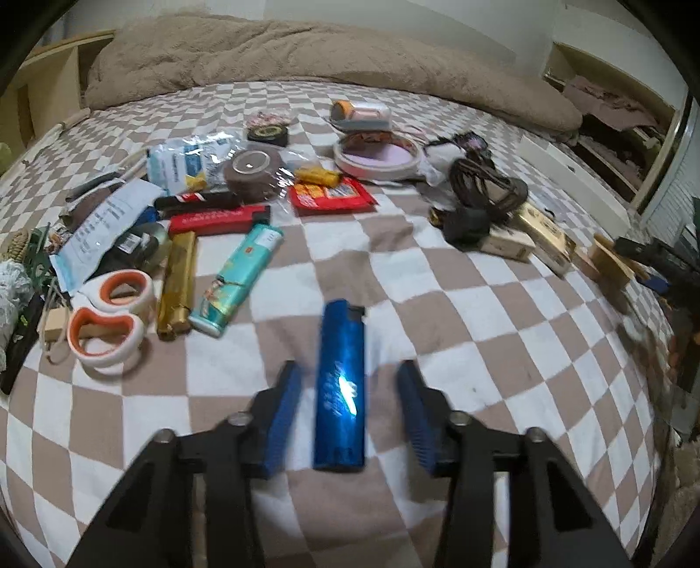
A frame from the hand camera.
For the glossy blue lighter near (339, 444) and the teal lighter near (234, 281) to be equally far from the camera by moving only the glossy blue lighter near (339, 444), should the glossy blue lighter near (339, 444) go toward the camera or away from the camera?
a: away from the camera
b: toward the camera
=> a
A guess about which side of the glossy blue lighter near (339, 444) the gold lighter near (176, 304) is on turned out correct. Which side was guessed, right or left?
a: right
b: left
=> b
Suppose the gold lighter near (176, 304) and a cup placed at the exact middle of the image trade positions. Which way does the gold lighter near (176, 304) travel, right or left?
a: left
b: right
=> b
Would the teal lighter near (234, 281) need a longer hook than the glossy blue lighter near (339, 444) to pull it in to the camera?
a: yes
b: no
=> a
